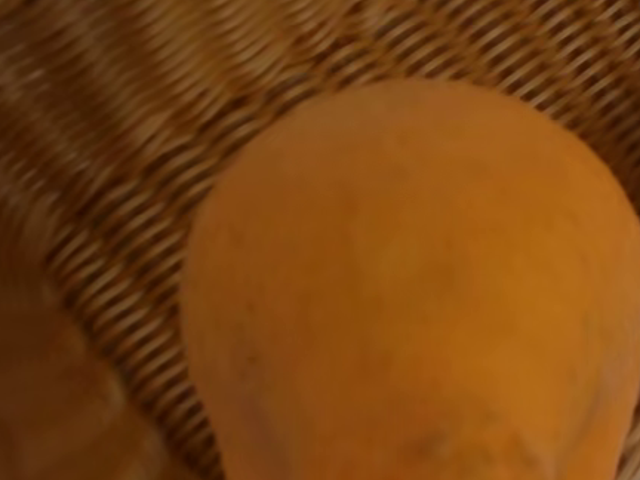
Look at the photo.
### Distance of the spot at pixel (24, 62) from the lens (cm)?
Roughly 24.9 centimeters

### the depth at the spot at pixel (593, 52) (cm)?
Roughly 32.6 centimeters

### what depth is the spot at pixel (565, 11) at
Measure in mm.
Roughly 328 millimeters

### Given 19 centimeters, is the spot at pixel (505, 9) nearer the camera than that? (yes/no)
No

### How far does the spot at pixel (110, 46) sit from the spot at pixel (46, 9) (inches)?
Roughly 1.0 inches

